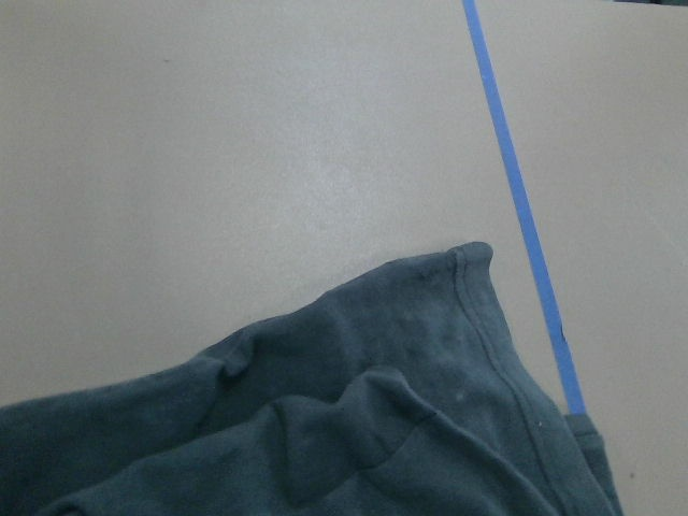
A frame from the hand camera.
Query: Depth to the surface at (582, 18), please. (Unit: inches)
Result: roughly 15.5 inches
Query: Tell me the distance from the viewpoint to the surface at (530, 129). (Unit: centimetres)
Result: roughly 33.7 centimetres
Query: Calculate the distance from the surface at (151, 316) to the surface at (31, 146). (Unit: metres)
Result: roughly 0.120 metres
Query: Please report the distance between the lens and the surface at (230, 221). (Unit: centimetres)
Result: roughly 27.4 centimetres
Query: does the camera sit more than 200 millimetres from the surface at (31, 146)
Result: yes
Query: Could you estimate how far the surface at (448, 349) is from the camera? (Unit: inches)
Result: roughly 10.1 inches
